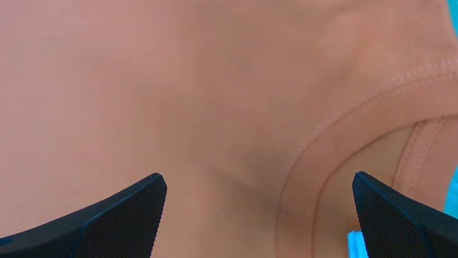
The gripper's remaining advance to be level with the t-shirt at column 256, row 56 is 75 millimetres.
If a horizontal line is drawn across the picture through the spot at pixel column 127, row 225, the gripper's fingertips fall above it.
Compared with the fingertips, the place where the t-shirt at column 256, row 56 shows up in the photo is higher.
